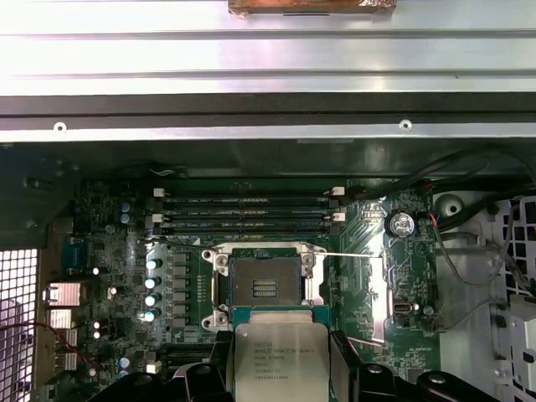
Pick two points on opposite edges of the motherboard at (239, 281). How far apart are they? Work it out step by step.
Real size ≈ 30.4 cm
Edges: (49, 290), (435, 272)
Size in pixels = √((435 − 49)² + (290 − 272)²) = 386 px
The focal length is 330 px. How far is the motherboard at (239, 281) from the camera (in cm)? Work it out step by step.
Distance = focal length × real size ÷ size in pixels = 330 × 30.4 ÷ 386 = 26.0 cm
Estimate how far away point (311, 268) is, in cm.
26.9
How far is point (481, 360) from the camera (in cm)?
28.4
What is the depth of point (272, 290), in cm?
27.1
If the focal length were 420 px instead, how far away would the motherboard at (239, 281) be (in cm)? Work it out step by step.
Distance = focal length × real size ÷ size in pixels = 420 × 30.4 ÷ 386 = 33.1 cm
